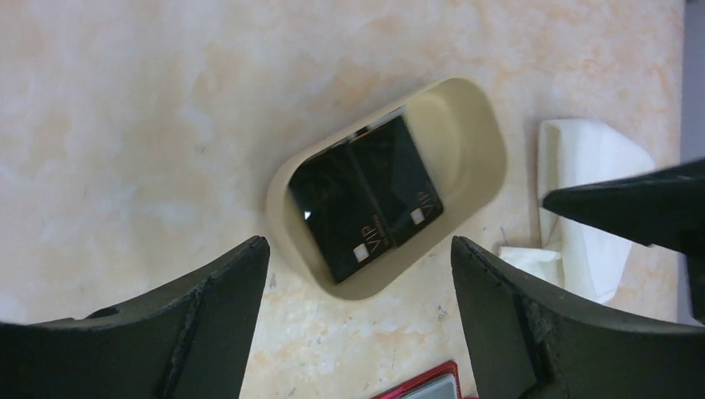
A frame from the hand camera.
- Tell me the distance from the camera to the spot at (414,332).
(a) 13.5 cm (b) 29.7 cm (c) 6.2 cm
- (b)
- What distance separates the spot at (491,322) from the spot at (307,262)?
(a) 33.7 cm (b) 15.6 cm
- (b)
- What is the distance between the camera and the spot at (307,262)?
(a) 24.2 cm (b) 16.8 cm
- (a)
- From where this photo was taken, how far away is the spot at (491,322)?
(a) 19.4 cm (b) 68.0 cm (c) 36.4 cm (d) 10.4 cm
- (d)
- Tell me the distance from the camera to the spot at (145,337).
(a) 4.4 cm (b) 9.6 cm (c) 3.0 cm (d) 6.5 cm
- (d)
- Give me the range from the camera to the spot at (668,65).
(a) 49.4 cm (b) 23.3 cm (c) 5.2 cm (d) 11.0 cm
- (a)
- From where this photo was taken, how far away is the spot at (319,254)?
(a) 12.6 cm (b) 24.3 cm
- (b)
